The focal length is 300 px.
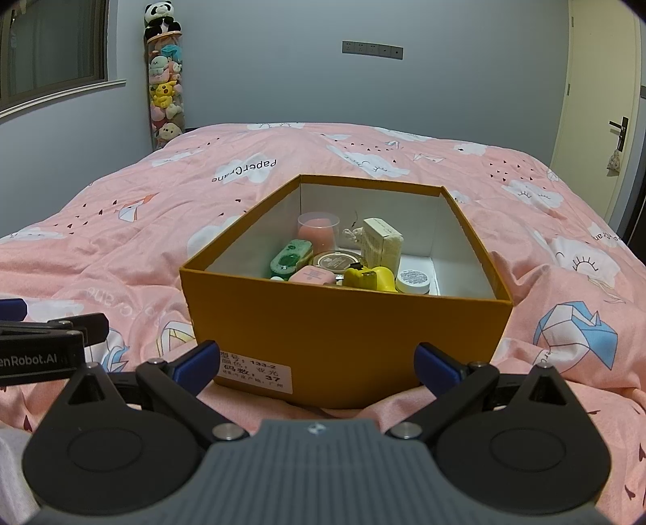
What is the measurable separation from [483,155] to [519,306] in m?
0.93

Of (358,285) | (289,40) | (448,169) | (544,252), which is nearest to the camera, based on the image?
(358,285)

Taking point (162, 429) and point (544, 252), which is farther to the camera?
point (544, 252)

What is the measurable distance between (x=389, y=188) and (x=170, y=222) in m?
0.36

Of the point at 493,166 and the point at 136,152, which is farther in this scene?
the point at 136,152

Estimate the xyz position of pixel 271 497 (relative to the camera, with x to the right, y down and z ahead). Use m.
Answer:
(-0.007, 0.036, 0.038)

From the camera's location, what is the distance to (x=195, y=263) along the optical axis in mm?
202

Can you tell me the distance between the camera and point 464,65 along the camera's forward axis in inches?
63.98

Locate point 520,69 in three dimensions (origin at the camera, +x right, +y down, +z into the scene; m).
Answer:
(1.556, -1.557, 1.530)

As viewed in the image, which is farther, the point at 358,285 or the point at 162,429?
the point at 358,285

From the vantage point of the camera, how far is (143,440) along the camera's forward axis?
48mm

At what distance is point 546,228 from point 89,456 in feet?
2.56

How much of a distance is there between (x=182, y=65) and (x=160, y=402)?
2493mm

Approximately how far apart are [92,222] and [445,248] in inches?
26.33

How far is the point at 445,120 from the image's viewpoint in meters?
1.90

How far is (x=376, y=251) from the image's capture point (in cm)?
36.7

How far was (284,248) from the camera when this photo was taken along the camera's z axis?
372 mm

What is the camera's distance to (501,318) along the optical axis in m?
0.16

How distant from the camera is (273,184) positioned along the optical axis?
64.1cm

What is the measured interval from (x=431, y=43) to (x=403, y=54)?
0.768 feet

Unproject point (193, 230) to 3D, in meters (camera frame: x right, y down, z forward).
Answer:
(-0.192, -0.066, 0.445)

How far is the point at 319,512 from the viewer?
36 mm

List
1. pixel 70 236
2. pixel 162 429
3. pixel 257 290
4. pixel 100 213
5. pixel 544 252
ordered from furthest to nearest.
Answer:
pixel 100 213 > pixel 70 236 > pixel 544 252 > pixel 257 290 > pixel 162 429
